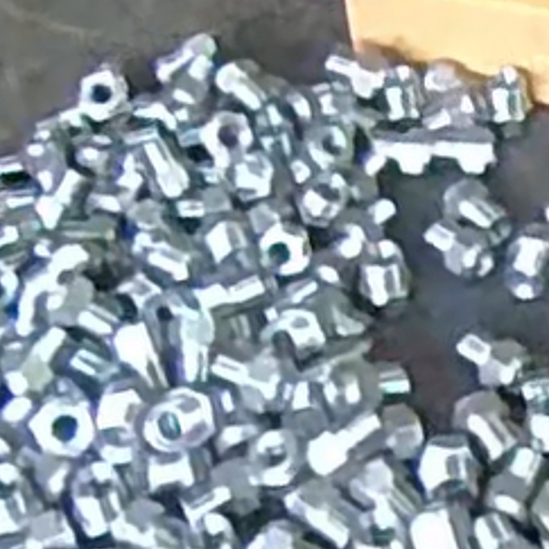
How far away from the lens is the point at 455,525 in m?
0.508

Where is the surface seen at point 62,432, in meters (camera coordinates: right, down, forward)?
(-0.078, 0.058, 0.542)

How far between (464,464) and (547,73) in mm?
229

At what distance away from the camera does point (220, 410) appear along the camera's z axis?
0.561 m

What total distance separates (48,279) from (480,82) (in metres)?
0.232

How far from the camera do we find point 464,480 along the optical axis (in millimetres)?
524

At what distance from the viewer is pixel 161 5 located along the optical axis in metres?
0.801

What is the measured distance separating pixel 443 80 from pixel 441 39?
2.0 cm

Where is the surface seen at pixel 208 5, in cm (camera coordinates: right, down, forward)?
(-3.6, -14.9, 79.5)

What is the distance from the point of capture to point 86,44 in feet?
2.578

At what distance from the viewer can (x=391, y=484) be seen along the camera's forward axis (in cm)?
53.2

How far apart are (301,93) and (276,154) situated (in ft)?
0.145

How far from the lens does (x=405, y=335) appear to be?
0.604 metres

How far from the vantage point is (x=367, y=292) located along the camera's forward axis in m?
0.608

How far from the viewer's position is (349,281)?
0.609 metres

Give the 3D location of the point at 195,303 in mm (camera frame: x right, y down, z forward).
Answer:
(-32, 12, 592)

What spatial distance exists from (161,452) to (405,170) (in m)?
0.199
